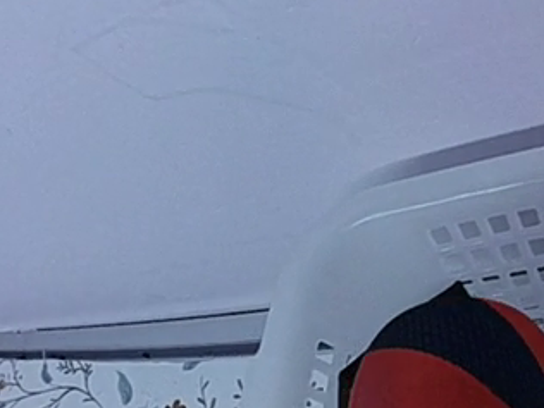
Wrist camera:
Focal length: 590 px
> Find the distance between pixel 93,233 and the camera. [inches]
approximately 12.8 in
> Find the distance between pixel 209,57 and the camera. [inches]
approximately 7.8 in
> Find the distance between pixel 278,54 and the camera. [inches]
approximately 7.5 in
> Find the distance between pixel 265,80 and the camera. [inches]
approximately 7.9 in
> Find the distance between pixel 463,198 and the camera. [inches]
approximately 7.2 in
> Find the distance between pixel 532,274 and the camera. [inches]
approximately 7.5 in
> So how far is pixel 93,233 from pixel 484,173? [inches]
approximately 8.8 in
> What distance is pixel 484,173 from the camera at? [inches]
approximately 7.1 in
